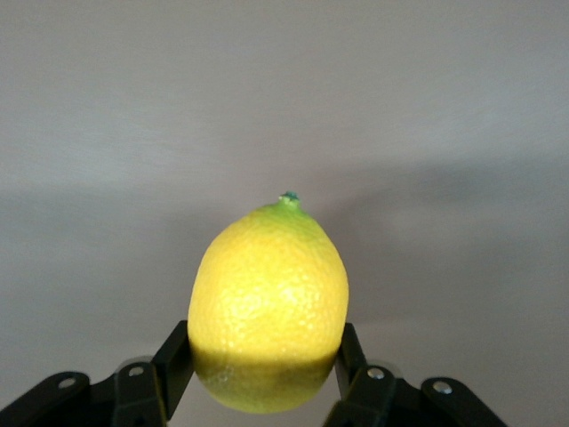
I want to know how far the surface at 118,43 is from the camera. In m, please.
0.207 metres
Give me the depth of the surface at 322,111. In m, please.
0.210 metres
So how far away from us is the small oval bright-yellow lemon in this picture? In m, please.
0.114 metres
